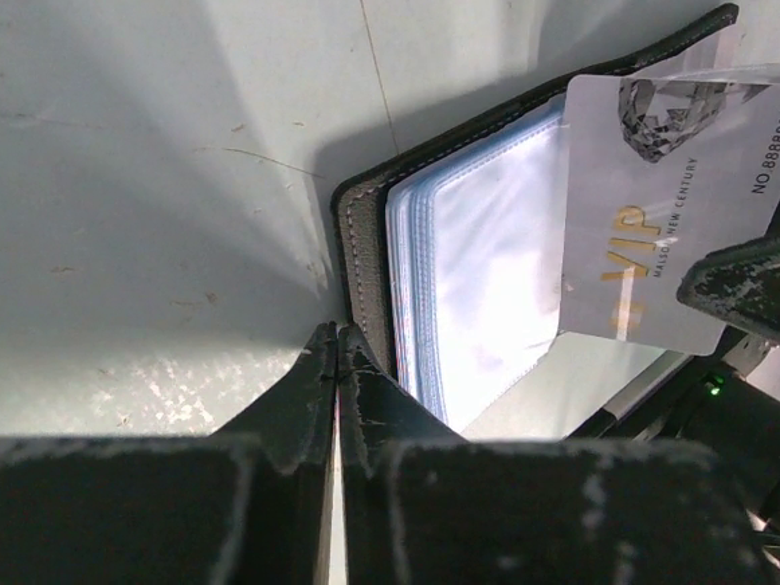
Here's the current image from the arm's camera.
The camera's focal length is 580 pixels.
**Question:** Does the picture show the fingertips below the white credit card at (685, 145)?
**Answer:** Yes.

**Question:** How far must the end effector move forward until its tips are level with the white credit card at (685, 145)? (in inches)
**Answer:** 1.4

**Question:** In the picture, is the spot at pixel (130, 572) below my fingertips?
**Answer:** Yes.

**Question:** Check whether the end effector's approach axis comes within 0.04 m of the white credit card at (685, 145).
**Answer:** No.

